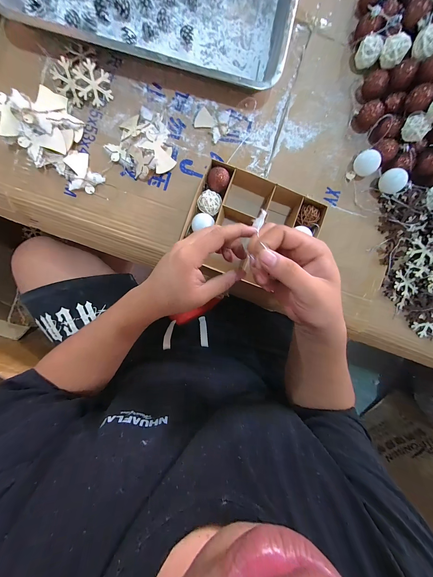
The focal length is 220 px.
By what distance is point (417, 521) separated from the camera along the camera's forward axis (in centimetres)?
20.5

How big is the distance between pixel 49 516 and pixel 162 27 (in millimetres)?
636

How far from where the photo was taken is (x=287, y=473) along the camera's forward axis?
224 millimetres

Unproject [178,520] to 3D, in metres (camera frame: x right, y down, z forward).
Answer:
(-0.028, 0.173, 0.162)

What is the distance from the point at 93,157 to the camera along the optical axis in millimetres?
369

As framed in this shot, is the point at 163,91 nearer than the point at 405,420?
Yes

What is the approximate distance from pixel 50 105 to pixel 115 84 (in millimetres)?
111

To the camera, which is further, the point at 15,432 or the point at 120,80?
the point at 120,80

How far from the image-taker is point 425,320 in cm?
40.1

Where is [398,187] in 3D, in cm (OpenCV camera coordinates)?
(31.2, -17.4, 37.3)

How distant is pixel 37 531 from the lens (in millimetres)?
148

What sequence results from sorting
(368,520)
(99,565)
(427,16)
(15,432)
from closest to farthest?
(99,565), (368,520), (15,432), (427,16)

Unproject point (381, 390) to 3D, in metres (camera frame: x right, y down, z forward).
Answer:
(0.867, 0.537, 1.144)

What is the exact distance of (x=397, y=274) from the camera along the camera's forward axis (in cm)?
40.1

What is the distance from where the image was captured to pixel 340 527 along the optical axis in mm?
184

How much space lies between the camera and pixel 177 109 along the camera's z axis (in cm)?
37.6

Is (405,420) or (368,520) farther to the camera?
(405,420)

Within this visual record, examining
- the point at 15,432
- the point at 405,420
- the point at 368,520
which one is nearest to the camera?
the point at 368,520

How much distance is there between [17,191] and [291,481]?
1.862 feet

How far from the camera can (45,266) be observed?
0.458 metres

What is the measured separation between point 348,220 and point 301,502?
0.404 meters

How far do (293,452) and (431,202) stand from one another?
0.447 meters

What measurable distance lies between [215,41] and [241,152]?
0.626 feet
